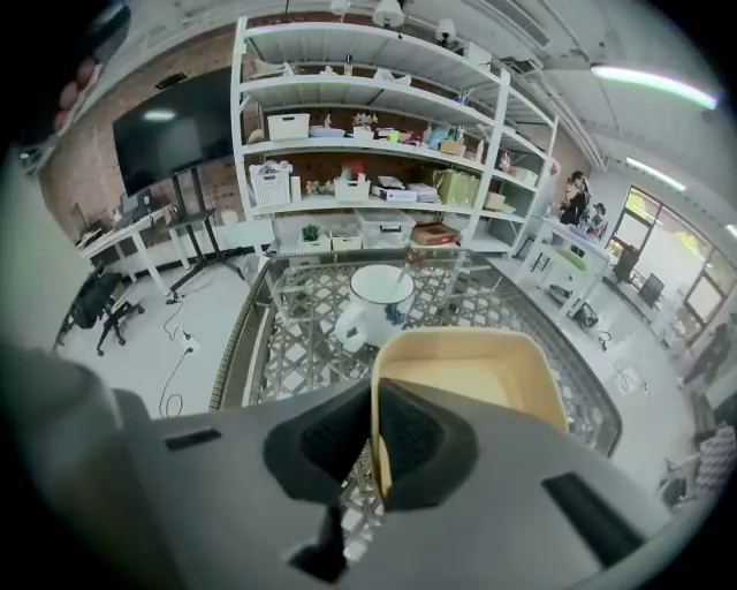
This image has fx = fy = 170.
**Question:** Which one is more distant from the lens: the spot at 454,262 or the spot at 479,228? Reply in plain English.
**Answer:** Looking at the spot at 454,262 and the spot at 479,228, the one further back is the spot at 479,228.

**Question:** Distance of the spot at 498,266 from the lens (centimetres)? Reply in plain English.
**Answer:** The range from the camera to the spot at 498,266 is 191 cm.

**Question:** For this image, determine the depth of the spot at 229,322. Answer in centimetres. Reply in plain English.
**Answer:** The depth at the spot at 229,322 is 105 cm.

